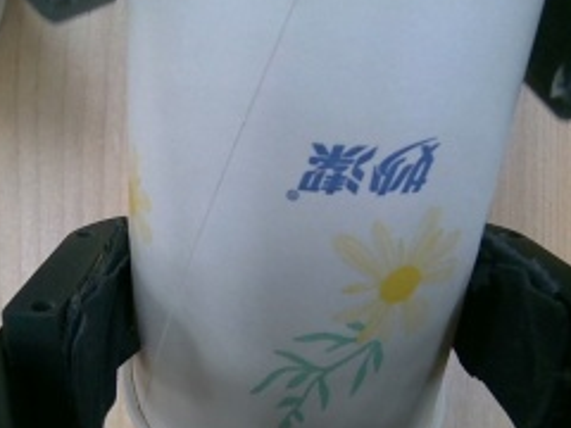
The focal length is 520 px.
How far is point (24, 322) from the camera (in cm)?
6.7
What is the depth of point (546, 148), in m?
0.18
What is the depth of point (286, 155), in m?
0.06
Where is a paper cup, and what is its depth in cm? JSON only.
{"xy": [327, 72], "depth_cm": 5.6}
